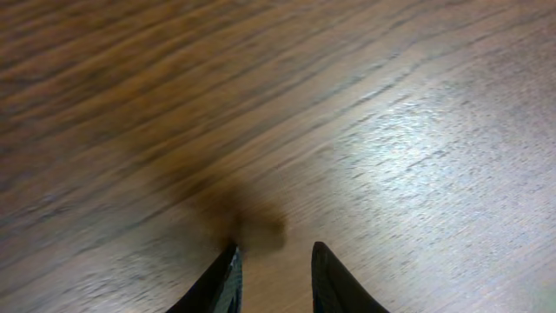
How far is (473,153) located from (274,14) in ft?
0.341

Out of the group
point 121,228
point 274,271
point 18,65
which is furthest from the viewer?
point 274,271

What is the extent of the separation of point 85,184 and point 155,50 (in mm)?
40

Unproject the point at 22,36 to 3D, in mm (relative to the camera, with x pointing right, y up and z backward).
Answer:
(-54, 25, -59)

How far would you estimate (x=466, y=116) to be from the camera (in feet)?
0.366

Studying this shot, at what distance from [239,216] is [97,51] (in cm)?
6.0

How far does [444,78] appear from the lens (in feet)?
0.331

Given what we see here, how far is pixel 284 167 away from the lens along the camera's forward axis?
0.302 feet

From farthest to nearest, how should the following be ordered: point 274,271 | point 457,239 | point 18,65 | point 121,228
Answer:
point 457,239 → point 274,271 → point 121,228 → point 18,65

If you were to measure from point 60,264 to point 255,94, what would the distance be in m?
0.074

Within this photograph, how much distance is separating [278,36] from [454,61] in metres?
0.067

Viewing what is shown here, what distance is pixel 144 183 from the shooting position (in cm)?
7.9

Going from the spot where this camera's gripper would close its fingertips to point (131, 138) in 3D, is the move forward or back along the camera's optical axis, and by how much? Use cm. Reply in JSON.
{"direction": "back", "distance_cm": 2.2}

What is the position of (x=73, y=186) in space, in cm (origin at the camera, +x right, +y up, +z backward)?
(-5.4, -0.8, -7.3)

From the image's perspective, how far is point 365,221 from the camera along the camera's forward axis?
0.375 feet

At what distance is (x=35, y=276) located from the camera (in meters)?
0.078

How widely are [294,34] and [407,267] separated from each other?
0.395ft

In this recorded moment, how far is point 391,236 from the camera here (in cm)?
12.4

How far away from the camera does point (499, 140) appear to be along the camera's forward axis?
0.407ft

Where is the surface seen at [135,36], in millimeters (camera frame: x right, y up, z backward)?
(-33, 28, -65)

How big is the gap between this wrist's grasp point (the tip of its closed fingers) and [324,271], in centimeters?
2.6

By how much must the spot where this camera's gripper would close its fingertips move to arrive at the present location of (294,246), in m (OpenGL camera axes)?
(0.007, 0.000, -0.011)

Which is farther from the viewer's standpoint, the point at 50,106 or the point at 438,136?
the point at 438,136

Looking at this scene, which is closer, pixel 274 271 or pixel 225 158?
pixel 225 158

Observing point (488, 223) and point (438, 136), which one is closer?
point (438, 136)

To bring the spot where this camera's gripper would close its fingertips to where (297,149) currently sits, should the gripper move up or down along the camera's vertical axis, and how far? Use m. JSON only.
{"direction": "up", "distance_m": 0.036}

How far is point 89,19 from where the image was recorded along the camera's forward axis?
0.201ft
